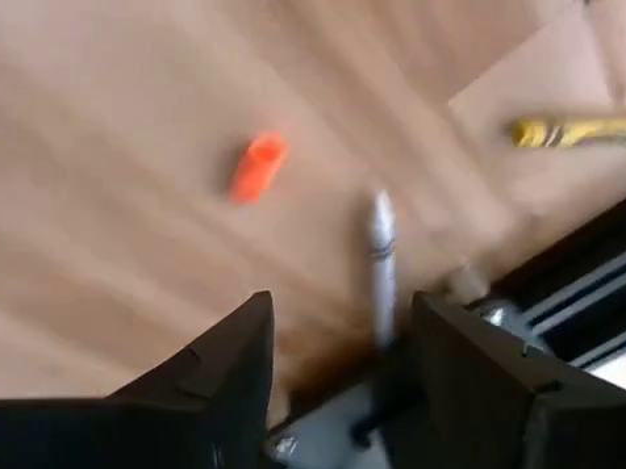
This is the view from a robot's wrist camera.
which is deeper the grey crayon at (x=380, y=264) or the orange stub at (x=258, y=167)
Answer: grey crayon
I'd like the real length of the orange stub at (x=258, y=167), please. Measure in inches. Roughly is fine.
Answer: 1
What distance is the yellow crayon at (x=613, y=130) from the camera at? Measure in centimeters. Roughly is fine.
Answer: 15
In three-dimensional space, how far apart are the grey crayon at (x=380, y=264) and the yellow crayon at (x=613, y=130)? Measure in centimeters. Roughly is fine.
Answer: 9
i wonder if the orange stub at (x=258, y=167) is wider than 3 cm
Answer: No
